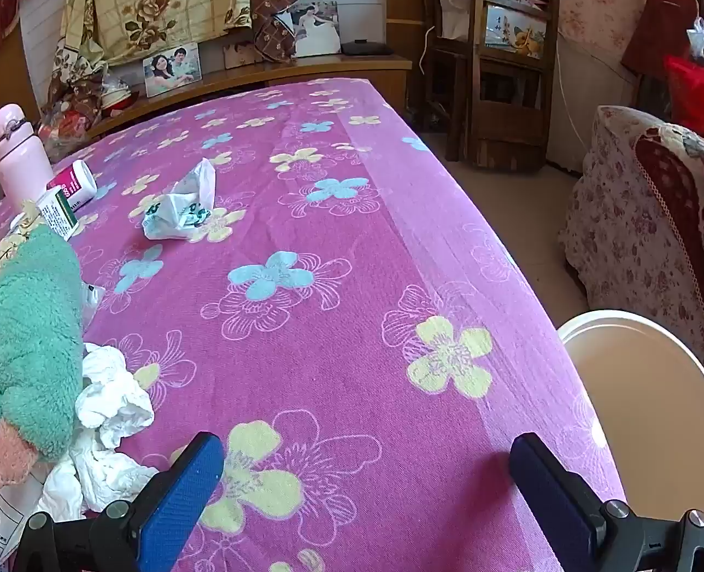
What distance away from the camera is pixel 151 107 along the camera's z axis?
3.274 feet

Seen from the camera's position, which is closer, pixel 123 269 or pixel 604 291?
pixel 123 269

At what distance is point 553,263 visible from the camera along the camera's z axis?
2.698ft

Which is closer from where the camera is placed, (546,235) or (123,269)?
(123,269)

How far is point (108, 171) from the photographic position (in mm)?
340

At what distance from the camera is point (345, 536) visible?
0.083 metres

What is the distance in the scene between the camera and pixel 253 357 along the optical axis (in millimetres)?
132

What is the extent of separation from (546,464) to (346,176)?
8.63 inches

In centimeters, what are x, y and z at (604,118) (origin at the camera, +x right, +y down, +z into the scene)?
(53.2, -39.6, 51.4)

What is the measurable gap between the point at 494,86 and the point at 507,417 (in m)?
1.456

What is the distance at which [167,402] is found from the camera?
11.8 centimetres

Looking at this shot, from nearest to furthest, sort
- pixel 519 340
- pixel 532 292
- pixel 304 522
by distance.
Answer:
pixel 304 522 < pixel 519 340 < pixel 532 292

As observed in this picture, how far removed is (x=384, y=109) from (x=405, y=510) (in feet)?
1.340

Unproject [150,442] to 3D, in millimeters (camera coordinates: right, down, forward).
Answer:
(-80, 58, 105)

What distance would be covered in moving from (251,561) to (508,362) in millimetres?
122

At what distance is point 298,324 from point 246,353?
0.026m

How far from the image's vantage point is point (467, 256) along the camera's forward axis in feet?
0.568

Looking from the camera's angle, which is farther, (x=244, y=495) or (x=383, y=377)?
(x=383, y=377)

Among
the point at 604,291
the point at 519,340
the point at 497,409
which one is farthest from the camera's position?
the point at 604,291

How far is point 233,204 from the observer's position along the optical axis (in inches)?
8.70

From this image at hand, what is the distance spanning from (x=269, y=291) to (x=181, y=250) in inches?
3.05

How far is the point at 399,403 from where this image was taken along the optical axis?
0.116m

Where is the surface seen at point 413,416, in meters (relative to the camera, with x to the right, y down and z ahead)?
(0.022, 0.046, 0.112)
